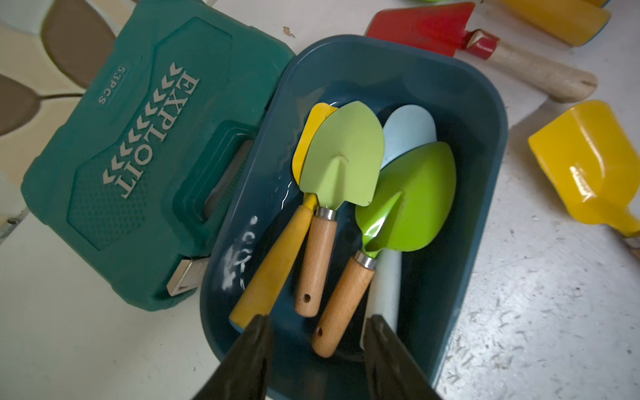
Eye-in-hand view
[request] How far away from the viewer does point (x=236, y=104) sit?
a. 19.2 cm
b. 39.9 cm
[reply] a
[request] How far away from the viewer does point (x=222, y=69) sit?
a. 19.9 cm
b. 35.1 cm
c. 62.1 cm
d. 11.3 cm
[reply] a
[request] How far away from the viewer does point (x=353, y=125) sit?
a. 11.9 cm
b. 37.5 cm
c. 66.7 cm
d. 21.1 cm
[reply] d
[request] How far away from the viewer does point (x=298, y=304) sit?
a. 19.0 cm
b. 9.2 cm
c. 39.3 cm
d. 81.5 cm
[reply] a
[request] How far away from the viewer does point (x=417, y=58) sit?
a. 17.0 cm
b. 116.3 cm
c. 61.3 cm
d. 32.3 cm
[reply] a
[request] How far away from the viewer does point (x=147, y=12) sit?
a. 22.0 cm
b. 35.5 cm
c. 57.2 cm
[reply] a
